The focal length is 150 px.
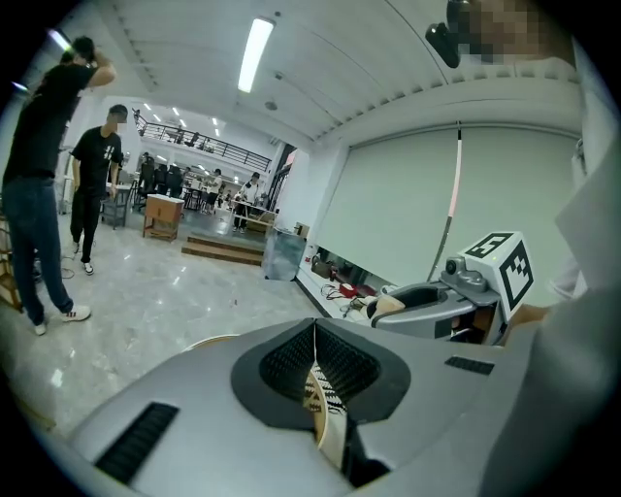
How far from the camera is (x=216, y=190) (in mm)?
4227

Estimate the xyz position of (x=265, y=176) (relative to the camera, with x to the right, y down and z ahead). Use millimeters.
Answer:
(-1765, -2716, 5143)

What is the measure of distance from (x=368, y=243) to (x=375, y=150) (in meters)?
1.359

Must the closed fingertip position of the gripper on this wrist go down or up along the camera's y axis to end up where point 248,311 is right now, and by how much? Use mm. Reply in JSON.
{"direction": "down", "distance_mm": 612}

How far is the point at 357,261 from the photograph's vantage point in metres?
1.765

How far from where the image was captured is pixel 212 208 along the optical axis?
14.367 ft

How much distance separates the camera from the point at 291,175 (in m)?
3.703

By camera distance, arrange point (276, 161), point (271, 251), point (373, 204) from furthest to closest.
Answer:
point (276, 161), point (271, 251), point (373, 204)

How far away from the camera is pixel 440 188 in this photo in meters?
1.088

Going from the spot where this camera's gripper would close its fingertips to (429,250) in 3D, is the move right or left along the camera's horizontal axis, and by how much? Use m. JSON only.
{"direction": "right", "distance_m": 1.063}

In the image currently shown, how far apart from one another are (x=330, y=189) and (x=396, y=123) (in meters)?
1.365

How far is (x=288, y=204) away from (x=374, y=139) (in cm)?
226.5

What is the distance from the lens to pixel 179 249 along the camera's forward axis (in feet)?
6.404

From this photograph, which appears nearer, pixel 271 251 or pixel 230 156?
pixel 271 251

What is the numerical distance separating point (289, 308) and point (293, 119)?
326.3 centimetres

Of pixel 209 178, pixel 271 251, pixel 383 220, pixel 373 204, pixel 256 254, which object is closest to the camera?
pixel 383 220

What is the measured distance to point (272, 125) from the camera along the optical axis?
2.466m

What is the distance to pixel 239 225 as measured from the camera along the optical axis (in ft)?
11.753

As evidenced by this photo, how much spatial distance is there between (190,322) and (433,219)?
2316 mm

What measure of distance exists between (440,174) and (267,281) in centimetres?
255.7

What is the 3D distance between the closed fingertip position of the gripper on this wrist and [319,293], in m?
1.897

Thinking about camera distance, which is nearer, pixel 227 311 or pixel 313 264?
pixel 227 311

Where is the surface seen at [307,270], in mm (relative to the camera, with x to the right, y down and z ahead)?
(-73, 361, 2284)

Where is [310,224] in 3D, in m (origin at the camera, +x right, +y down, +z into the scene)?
(-0.030, -0.386, 2.471)

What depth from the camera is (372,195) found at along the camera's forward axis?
69.04 inches

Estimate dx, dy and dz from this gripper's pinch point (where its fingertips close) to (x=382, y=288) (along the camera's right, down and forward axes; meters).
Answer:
(0.645, 0.329, 1.141)

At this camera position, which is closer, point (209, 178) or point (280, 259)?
point (280, 259)
